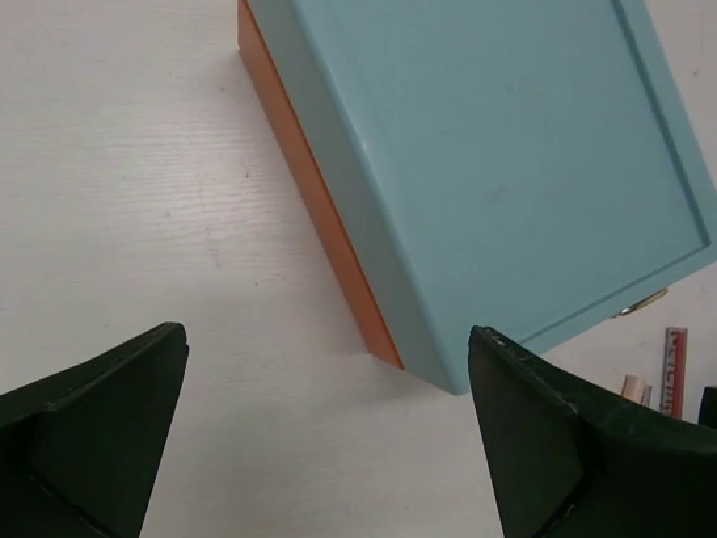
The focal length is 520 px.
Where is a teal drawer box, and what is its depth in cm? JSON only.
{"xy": [488, 110], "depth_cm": 22.8}
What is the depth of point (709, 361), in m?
0.422
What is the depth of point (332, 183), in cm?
26.9
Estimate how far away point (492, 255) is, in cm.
22.6
